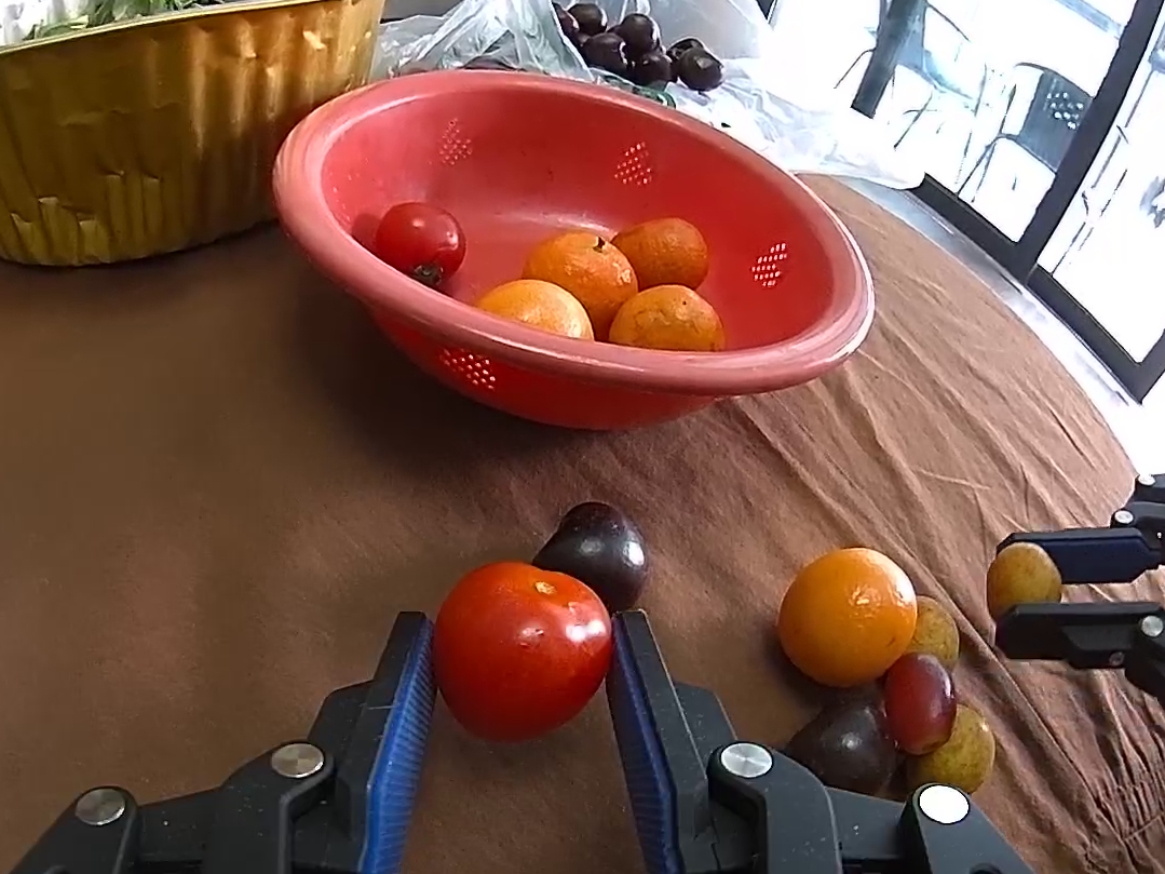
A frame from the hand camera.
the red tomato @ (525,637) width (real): 3.0 cm.
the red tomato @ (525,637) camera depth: 10.5 cm.
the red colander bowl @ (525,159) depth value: 26.8 cm.
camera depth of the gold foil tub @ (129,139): 17.6 cm.
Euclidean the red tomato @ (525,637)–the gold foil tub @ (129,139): 20.2 cm.
